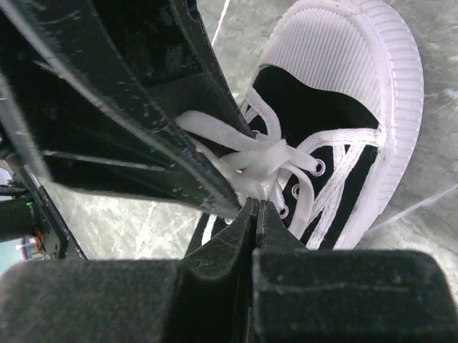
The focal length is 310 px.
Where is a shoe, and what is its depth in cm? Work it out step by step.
Location: (331, 108)
Opposite edges: (251, 197), (413, 37)
Span in pixels = sqrt((413 - 251)**2 + (197 - 37)**2) = 228 px
Real span ~ 10.7 cm
Distance = focal length * real span / span in pixels = 310 * 10.7 / 228 = 14.5 cm
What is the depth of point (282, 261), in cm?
3.5
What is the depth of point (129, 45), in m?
0.114
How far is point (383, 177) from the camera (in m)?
0.148
